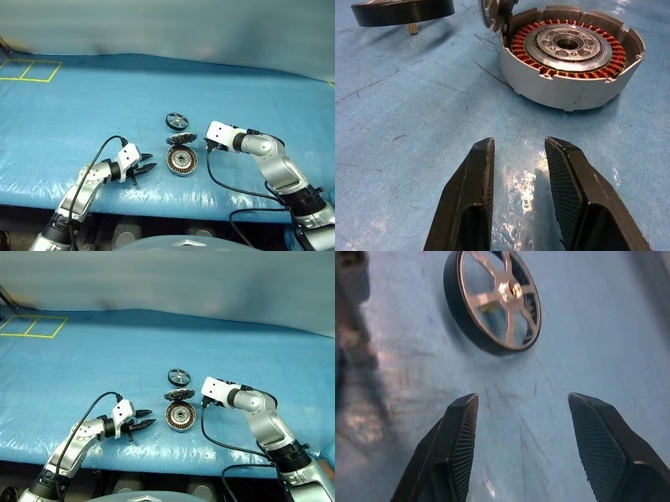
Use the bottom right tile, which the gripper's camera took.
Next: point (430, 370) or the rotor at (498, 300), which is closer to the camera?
Point (430, 370).
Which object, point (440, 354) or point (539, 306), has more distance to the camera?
Point (539, 306).
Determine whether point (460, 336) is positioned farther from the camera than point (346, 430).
Yes.
